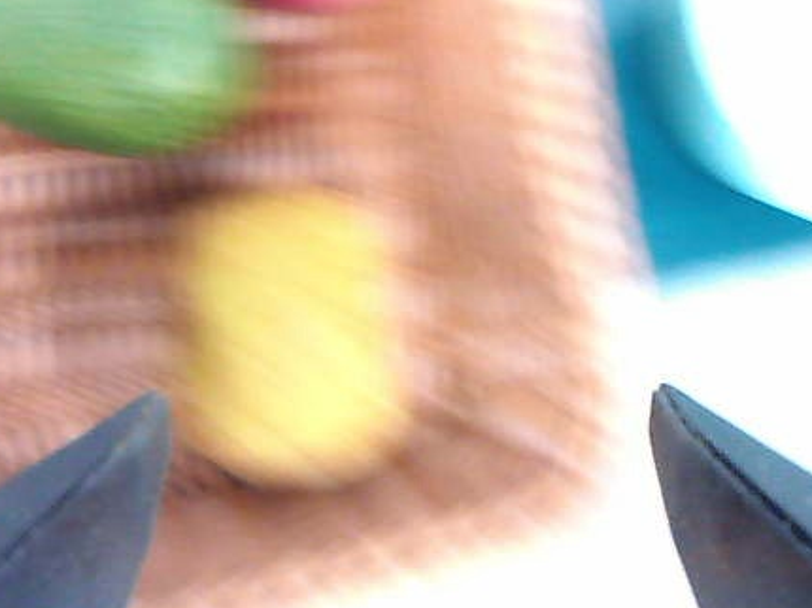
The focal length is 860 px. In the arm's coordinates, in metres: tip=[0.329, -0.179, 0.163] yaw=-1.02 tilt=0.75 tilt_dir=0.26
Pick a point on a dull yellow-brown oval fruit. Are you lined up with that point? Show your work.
Dull yellow-brown oval fruit: at (291, 386)
Spot straight below the gripper: (326, 455)
Gap right in the image ≈ -0.009 m
Gap up in the image ≈ 0.015 m
Image right, in the arm's axes = (cos(yaw), sin(yaw)) = (cos(-1.02), sin(-1.02)) = (0.523, -0.852)
Image up, in the arm's axes = (-sin(yaw), cos(yaw)) = (0.852, 0.523)
Move = gap right · image right + gap up · image up = -0.009 · (0.523, -0.852) + 0.015 · (0.852, 0.523) = (0.008, 0.016) m
New position = tip + move = (0.329, -0.179) + (0.008, 0.016) = (0.337, -0.163) m
Length of the move = √(0.008² + 0.016²) = 0.018 m
Lined up (within 0.02 m)? 0.018 < 0.02, so yes
